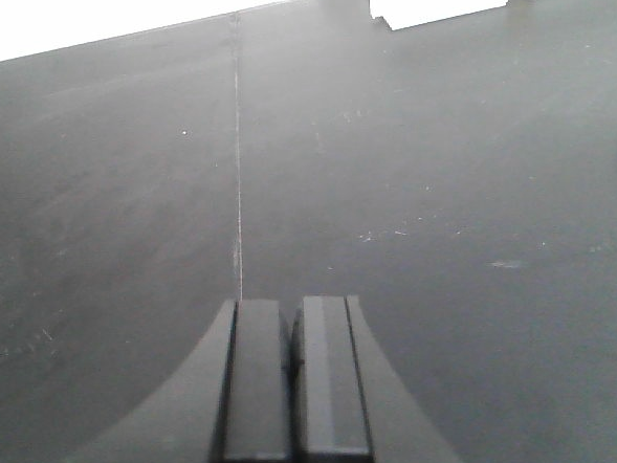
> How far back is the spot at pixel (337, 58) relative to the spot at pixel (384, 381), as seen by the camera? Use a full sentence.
From the viewpoint, the spot at pixel (337, 58) is farther than the spot at pixel (384, 381) by approximately 45.5 cm.
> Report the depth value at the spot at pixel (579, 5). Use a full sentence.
The z-distance from the camera to the spot at pixel (579, 5) is 53.6 cm.
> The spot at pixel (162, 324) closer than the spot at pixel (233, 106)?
Yes.
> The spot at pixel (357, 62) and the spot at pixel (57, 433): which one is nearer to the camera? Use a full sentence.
Comparing the spot at pixel (357, 62) with the spot at pixel (57, 433), the nearer to the camera is the spot at pixel (57, 433).
